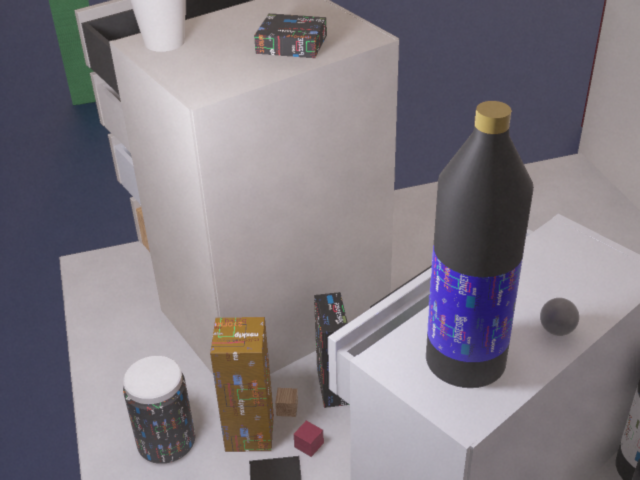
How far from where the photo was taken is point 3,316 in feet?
8.352

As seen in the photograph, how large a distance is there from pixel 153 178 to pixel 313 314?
1.089 ft

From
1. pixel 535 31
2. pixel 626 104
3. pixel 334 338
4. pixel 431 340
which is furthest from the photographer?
pixel 535 31

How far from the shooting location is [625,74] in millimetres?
1649

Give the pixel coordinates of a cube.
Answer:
(286, 402)

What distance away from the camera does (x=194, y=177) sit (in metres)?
1.103

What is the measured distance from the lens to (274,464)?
123.3 centimetres

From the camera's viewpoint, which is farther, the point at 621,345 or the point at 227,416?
the point at 227,416

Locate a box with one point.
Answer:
[290,35]

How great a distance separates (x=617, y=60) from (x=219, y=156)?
945 mm

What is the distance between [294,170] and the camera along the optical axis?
3.862 ft

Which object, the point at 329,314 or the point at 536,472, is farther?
the point at 329,314

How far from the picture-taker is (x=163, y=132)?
1139 mm

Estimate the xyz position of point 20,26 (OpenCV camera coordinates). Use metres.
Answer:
(-1.467, -1.046, 4.185)

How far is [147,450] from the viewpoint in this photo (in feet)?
4.011

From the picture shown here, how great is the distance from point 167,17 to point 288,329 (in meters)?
0.509

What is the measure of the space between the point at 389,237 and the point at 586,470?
1.495 feet

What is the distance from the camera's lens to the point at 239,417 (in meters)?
1.207

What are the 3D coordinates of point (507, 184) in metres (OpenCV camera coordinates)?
(0.167, -0.049, 0.759)
